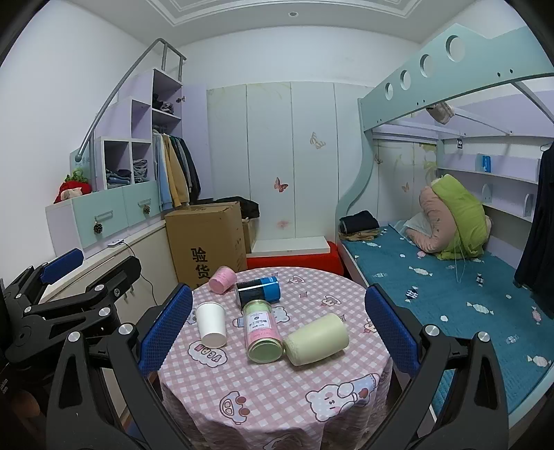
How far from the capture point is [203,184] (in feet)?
5.996

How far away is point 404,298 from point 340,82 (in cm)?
183.0

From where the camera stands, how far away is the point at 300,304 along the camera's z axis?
0.534m

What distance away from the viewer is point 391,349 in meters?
0.074

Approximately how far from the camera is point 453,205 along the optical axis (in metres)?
1.132

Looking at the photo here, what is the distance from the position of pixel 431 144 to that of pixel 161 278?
2.630 metres

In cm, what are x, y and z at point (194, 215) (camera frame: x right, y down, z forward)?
(-49.6, -5.6, 122.0)

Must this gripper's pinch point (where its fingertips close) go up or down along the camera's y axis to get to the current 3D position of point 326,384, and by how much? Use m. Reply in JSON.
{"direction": "down", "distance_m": 0.237}

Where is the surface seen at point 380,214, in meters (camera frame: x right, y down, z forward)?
(0.994, -0.100, 1.891)

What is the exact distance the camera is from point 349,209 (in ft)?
6.210

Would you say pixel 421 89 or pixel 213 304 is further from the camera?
pixel 421 89

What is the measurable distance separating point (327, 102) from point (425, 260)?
153.1 cm

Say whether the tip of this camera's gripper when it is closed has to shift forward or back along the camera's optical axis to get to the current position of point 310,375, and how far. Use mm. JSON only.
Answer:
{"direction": "forward", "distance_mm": 182}

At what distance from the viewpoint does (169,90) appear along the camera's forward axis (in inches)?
61.20

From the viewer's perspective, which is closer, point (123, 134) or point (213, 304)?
point (213, 304)

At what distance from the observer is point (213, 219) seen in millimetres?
1219

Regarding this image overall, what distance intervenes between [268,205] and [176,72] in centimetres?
169.0

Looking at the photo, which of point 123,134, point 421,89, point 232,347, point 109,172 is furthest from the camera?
point 123,134

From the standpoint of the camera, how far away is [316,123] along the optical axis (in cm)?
172.2

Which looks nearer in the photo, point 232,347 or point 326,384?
point 326,384

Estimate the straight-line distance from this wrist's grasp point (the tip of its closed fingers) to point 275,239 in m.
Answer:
1.873

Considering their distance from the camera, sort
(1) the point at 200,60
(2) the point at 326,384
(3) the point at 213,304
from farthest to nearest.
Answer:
(1) the point at 200,60
(3) the point at 213,304
(2) the point at 326,384

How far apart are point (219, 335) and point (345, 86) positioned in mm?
2083

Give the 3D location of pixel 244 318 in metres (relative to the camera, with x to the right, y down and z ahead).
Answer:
(-0.067, 0.198, 0.417)

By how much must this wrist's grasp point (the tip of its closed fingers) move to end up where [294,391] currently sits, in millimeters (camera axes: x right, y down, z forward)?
(28, 243, 149)

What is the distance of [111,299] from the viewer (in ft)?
0.317

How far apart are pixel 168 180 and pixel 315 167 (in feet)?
4.018
